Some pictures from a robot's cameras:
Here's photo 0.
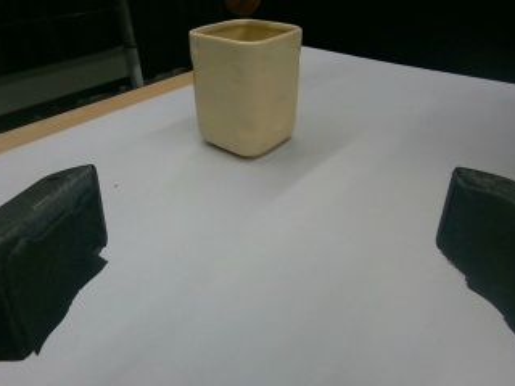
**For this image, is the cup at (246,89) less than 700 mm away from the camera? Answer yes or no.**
Yes.

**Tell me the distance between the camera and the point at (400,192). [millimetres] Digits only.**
303

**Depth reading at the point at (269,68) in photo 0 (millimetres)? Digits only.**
294

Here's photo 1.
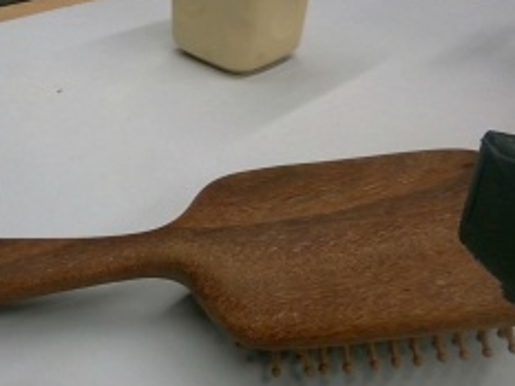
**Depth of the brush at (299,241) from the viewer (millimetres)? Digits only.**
162

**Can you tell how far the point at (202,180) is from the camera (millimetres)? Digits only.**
249

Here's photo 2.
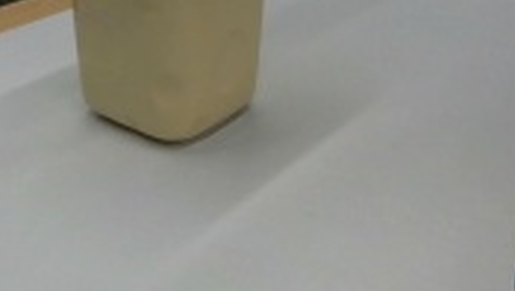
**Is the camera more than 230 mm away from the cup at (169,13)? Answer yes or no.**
Yes.

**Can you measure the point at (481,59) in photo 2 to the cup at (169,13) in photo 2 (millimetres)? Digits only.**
249

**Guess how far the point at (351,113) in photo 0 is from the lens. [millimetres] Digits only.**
432

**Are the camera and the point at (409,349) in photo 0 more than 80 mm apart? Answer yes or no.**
Yes.

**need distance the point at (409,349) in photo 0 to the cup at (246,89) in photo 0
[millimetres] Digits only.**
223

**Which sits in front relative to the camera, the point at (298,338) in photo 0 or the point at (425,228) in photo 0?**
point at (298,338) in photo 0

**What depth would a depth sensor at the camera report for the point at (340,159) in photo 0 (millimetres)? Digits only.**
346

